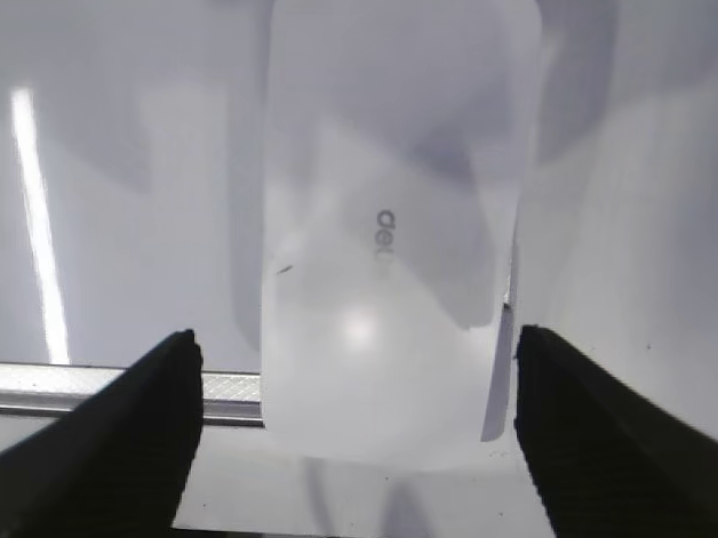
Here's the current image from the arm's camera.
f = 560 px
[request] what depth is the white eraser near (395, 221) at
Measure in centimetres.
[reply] 13.5 centimetres
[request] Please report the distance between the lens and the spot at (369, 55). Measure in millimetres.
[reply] 130 millimetres
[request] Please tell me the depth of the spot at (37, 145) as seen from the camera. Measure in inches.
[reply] 6.9 inches
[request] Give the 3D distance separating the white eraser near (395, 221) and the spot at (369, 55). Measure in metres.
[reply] 0.039 metres
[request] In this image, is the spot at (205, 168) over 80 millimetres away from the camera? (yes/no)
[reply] yes
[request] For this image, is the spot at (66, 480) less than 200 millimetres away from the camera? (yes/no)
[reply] yes
